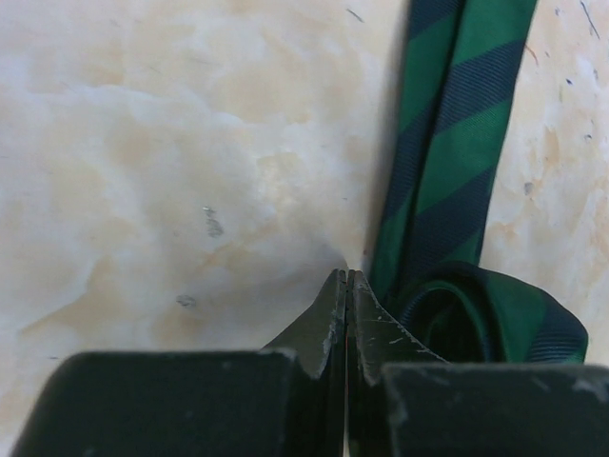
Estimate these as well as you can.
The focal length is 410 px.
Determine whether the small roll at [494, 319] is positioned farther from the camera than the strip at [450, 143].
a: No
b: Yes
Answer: a: No
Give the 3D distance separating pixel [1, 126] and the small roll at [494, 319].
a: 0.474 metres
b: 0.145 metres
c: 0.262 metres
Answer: b: 0.145 metres
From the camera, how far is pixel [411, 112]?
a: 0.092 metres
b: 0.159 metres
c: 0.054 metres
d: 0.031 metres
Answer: b: 0.159 metres
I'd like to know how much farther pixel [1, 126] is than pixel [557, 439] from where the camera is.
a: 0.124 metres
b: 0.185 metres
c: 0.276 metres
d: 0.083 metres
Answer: d: 0.083 metres
